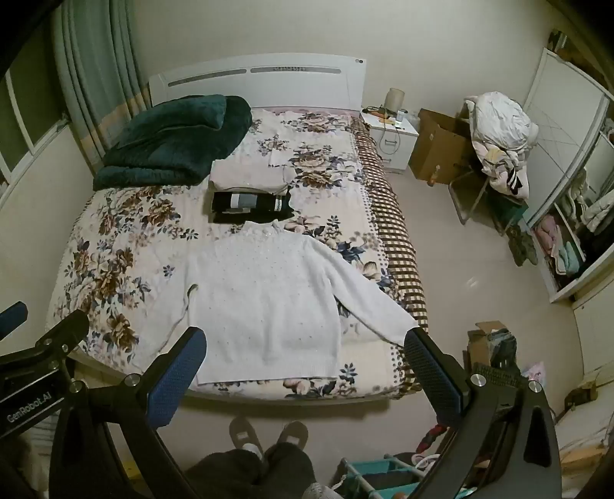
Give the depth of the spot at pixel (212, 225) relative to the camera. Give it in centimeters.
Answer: approximately 91.2 centimeters
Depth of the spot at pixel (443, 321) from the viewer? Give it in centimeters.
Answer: approximately 121.3 centimeters
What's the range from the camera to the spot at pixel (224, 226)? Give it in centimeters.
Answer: approximately 91.5 centimeters
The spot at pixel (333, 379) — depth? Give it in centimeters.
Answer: approximately 64.3 centimeters
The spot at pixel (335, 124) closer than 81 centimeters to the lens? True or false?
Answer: false
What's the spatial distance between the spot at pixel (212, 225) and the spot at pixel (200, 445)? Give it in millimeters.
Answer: approximately 1050 millimeters
